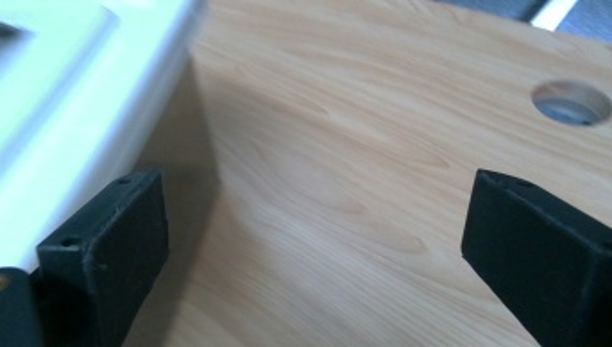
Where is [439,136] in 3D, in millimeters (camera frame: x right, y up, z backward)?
(93, 26, -280)

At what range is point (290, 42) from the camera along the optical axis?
37.1cm

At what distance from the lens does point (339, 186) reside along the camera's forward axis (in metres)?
0.26

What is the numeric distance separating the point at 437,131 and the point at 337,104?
0.08m

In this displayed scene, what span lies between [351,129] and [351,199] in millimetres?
63

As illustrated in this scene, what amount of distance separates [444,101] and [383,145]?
0.07 meters

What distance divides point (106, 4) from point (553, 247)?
0.20 meters

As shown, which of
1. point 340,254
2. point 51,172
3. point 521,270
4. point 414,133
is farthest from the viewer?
point 414,133

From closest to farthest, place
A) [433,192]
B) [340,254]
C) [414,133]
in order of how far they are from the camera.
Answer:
[340,254] < [433,192] < [414,133]

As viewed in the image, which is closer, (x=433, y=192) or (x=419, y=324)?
(x=419, y=324)

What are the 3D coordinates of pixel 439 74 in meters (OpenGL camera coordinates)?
(0.107, 0.080, -0.323)

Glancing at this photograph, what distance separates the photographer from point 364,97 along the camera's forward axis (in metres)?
0.31

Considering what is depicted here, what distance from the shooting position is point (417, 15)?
382 mm

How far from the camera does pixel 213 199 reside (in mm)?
259

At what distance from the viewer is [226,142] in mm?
292

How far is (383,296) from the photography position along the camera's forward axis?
8.28 inches

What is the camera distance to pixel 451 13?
0.38 meters

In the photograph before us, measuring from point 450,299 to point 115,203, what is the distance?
0.18 metres

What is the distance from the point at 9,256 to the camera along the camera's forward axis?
90 millimetres

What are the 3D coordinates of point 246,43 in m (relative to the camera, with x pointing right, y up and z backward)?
(-0.059, 0.127, -0.376)

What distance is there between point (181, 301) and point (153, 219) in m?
0.15

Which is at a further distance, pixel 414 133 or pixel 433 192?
pixel 414 133

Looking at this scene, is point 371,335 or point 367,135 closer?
point 371,335
